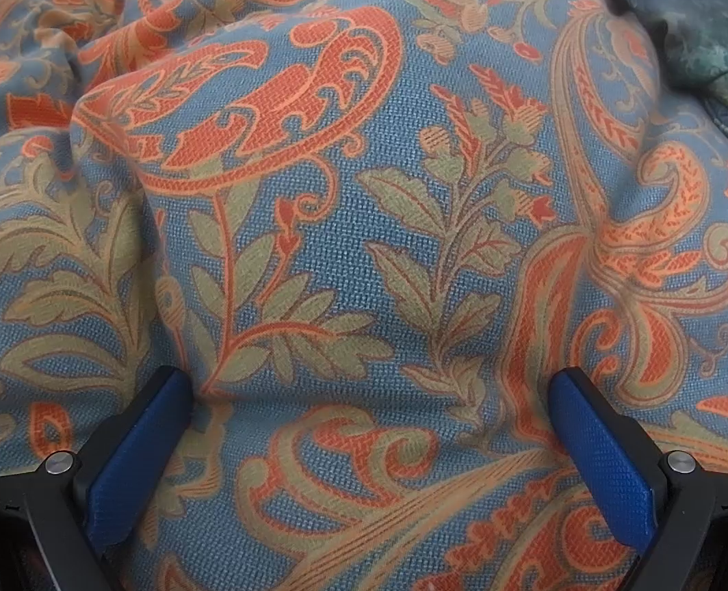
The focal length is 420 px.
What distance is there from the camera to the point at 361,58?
0.088m

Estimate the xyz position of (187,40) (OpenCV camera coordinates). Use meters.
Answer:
(-0.073, -0.101, 0.135)

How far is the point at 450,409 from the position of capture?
0.270ft

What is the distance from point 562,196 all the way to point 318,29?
76 millimetres

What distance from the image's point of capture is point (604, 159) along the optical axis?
0.097 m

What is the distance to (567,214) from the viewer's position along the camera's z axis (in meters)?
0.092

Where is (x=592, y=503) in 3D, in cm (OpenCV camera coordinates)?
(5.0, 4.8, 7.5)

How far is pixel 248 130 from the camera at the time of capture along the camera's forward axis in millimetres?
85

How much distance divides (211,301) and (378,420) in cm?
4.2

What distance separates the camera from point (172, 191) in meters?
0.086

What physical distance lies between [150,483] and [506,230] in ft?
0.311

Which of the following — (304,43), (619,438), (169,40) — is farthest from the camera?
(169,40)

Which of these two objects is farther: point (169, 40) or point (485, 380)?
point (169, 40)

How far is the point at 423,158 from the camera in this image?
8.4 centimetres

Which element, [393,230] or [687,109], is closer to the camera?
[393,230]

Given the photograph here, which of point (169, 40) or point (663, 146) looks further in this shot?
point (169, 40)

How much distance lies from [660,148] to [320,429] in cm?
12.7

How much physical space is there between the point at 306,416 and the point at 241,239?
39mm

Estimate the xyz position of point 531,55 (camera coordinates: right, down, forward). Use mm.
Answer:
(48, -67, 98)

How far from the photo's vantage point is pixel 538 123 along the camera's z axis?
9.4 centimetres

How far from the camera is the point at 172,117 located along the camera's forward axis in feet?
0.289

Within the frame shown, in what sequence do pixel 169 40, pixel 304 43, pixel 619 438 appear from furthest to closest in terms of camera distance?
1. pixel 169 40
2. pixel 304 43
3. pixel 619 438
